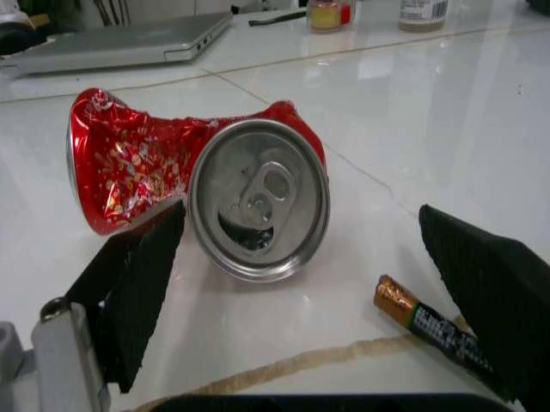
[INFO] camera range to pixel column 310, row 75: 288 mm.
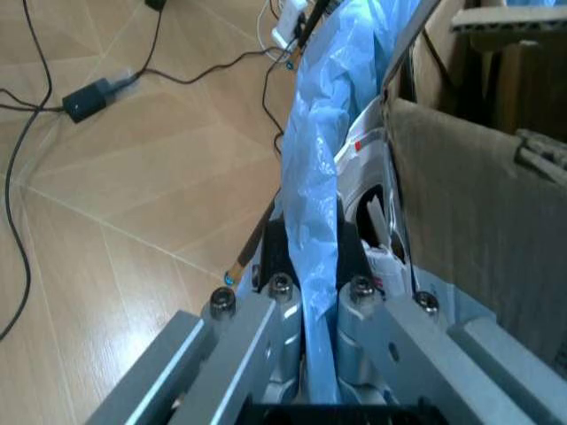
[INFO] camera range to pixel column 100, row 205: 762 mm.
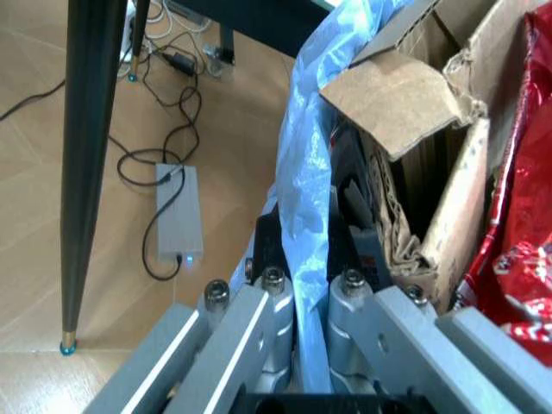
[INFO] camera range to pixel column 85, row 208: 407 mm.
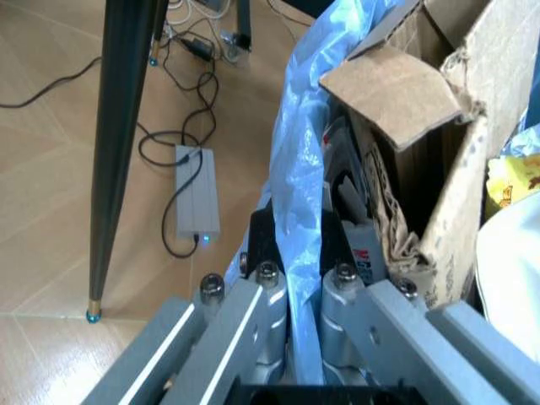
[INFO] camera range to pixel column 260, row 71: 1377 mm.
